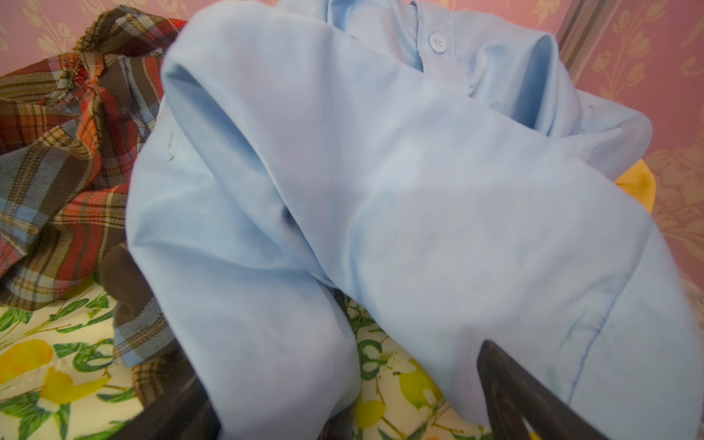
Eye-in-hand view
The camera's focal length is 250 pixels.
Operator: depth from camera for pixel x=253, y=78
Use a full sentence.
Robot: Pixel x=253, y=78 lies at roughly 8 centimetres from the camera.
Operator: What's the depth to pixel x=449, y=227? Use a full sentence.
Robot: Pixel x=449, y=227 appears at a camera distance of 11 centimetres.
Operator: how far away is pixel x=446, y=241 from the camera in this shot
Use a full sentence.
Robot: From where the picture was taken, pixel x=446, y=241 is about 11 centimetres away.
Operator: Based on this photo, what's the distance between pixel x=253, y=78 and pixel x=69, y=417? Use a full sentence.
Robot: The 3D distance between pixel x=253, y=78 and pixel x=69, y=417 comes to 16 centimetres.
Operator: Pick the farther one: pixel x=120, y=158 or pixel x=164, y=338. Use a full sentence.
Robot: In this photo, of pixel x=120, y=158 and pixel x=164, y=338, the more distant one is pixel x=120, y=158.
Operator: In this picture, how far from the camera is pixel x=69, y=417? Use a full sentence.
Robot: In camera coordinates, pixel x=69, y=417 has a depth of 11 centimetres.
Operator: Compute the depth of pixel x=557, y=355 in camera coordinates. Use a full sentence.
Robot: Seen from the camera, pixel x=557, y=355 lies at a depth of 11 centimetres.
